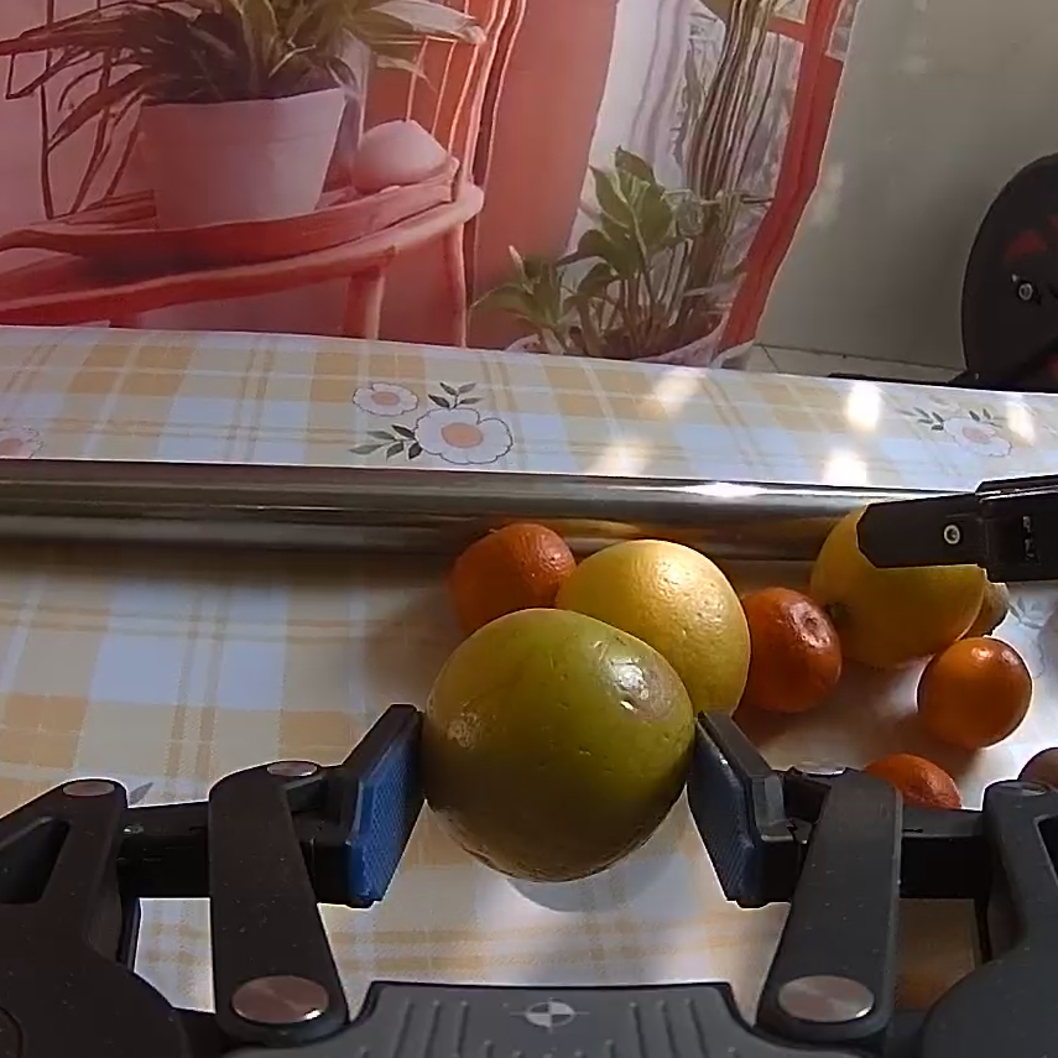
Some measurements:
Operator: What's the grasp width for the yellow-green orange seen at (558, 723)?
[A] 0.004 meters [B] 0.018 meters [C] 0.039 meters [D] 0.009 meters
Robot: C
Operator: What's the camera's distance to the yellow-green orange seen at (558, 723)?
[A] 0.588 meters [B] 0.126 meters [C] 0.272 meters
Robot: B
